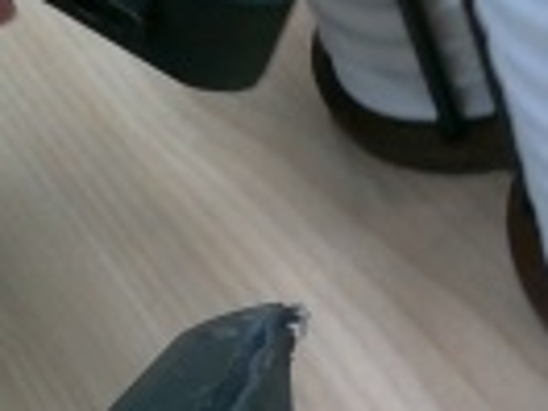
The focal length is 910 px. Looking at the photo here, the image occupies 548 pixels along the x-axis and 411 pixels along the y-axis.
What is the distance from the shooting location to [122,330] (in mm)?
287

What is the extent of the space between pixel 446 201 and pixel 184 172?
92mm

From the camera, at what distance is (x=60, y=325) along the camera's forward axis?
0.976 feet

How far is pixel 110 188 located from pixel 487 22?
185mm

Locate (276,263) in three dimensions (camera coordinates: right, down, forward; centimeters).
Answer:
(0.2, 1.8, 27.8)

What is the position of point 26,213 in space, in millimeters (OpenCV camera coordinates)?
(-79, 4, 332)

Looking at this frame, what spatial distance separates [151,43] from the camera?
171 millimetres

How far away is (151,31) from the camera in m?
0.170

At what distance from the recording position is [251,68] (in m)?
0.172

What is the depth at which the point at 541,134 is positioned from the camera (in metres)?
0.172

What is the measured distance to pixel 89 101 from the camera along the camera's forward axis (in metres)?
0.354

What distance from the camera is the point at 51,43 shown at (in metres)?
0.382

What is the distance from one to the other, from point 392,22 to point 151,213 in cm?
11.0

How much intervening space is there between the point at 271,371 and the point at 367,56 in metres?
0.179

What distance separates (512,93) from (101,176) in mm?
184

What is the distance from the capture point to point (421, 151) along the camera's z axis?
26.8 centimetres

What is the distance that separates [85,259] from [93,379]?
4.5 centimetres

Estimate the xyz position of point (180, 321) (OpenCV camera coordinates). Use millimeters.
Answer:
(-26, 35, 279)
